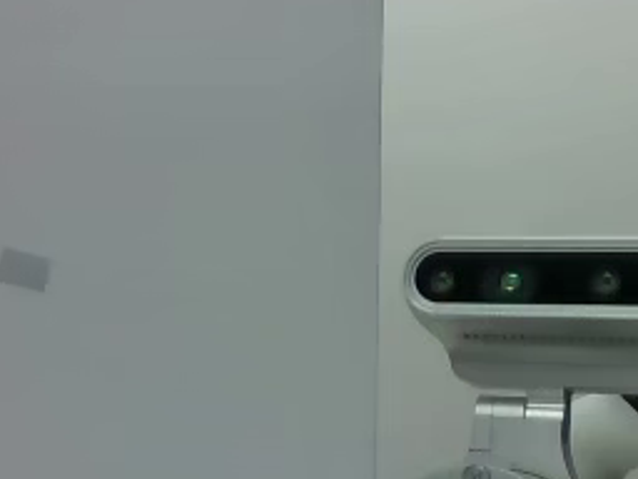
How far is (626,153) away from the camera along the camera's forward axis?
213.7 cm

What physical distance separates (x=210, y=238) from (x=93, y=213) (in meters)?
0.070

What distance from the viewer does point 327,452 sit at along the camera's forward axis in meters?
0.895

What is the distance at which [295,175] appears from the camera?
2.914 ft

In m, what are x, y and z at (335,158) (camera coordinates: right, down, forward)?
(0.009, -0.047, 0.888)

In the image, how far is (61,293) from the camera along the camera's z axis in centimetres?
89.0

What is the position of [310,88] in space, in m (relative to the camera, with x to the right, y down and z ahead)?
(-0.005, -0.088, 0.886)

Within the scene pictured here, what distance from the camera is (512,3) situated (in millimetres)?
2133

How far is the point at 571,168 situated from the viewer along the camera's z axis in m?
2.141

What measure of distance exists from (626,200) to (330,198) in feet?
4.323

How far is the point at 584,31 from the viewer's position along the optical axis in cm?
213.3

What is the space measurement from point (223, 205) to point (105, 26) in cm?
12.4

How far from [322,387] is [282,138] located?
0.149 metres

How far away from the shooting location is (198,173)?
88.7cm

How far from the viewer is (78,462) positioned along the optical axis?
35.19 inches

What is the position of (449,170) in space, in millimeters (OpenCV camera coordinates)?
(184, -96, 2145)
